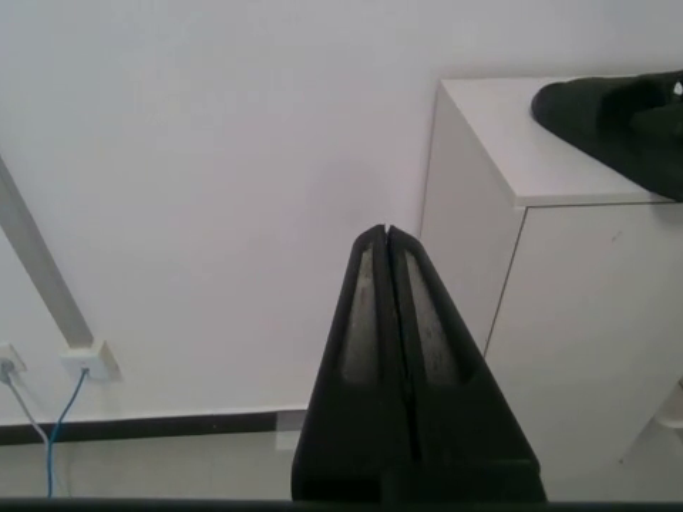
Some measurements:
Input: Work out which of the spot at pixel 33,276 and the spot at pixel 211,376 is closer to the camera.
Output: spot at pixel 33,276
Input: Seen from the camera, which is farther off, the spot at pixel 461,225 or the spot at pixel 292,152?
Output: spot at pixel 292,152
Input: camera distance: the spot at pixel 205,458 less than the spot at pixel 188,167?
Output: No.
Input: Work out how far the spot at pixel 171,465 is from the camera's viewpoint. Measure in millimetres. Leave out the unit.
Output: 1001
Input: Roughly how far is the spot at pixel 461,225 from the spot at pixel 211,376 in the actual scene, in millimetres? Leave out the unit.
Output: 642
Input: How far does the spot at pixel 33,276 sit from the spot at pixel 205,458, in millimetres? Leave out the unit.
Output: 536
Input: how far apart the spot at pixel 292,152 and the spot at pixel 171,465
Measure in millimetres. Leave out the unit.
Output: 758
